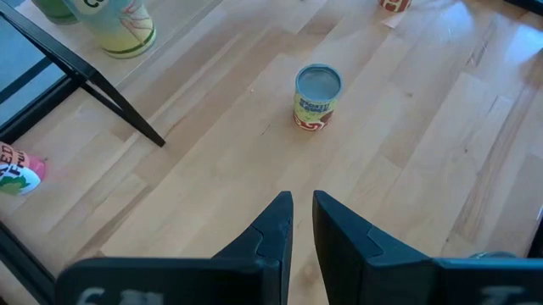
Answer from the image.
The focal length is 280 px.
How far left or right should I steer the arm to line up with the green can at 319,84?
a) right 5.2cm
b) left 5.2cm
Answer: a) right 5.2cm
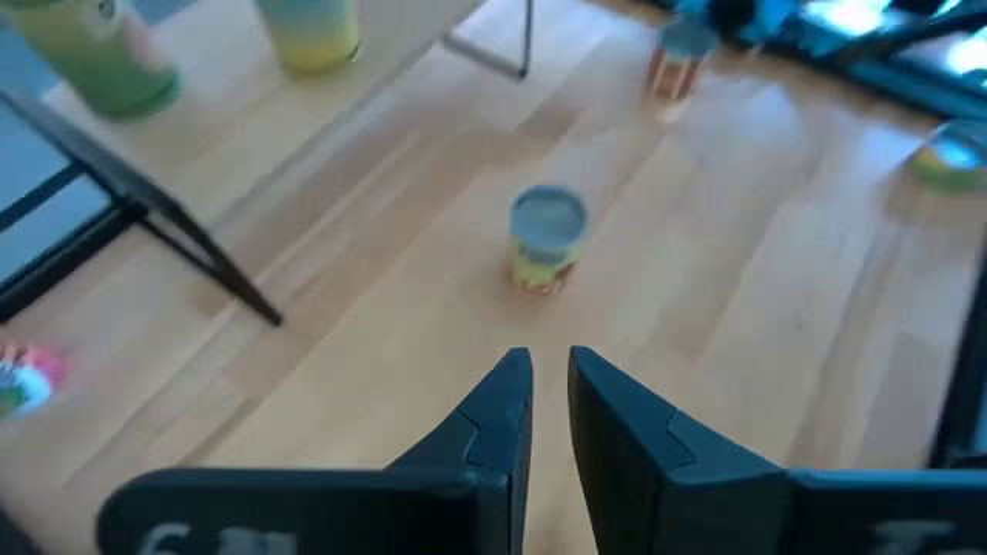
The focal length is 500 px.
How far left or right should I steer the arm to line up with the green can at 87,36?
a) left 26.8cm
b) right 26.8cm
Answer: a) left 26.8cm
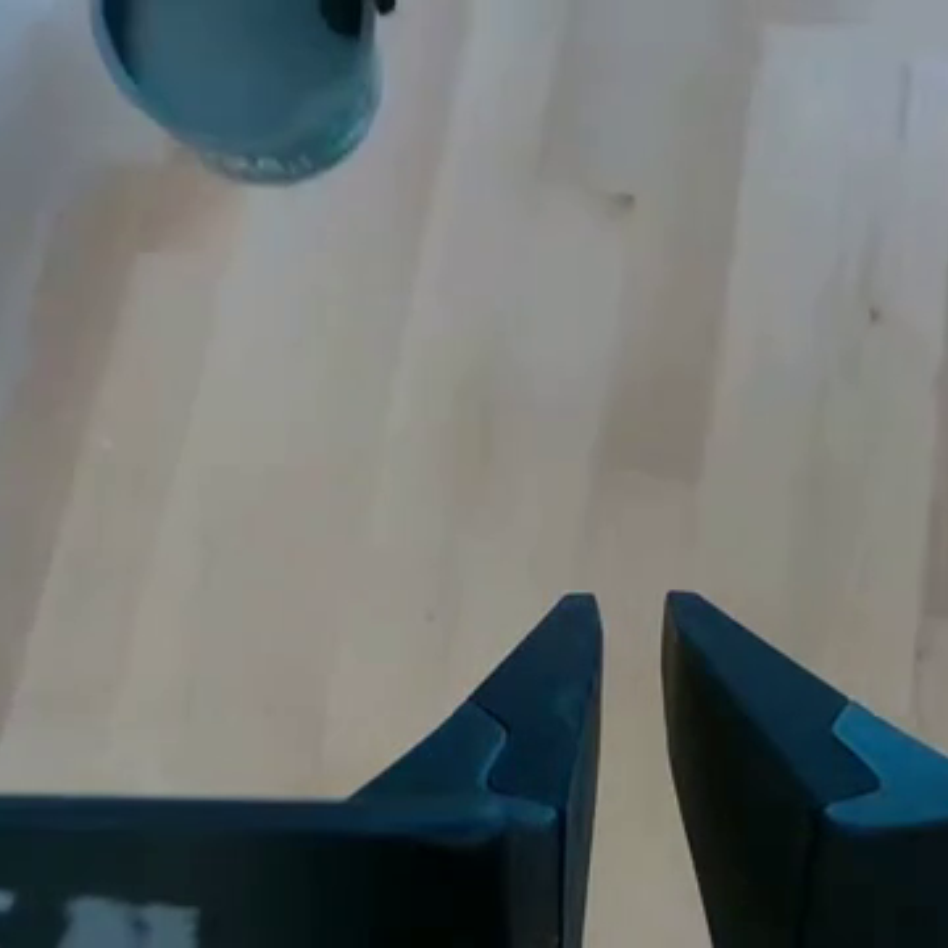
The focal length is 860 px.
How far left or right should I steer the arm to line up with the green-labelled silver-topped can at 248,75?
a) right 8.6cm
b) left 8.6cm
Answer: b) left 8.6cm
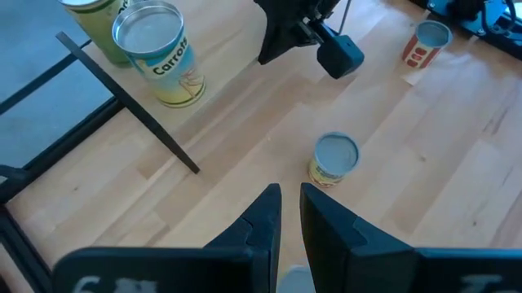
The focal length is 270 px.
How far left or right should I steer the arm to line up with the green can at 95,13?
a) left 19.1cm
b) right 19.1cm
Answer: a) left 19.1cm
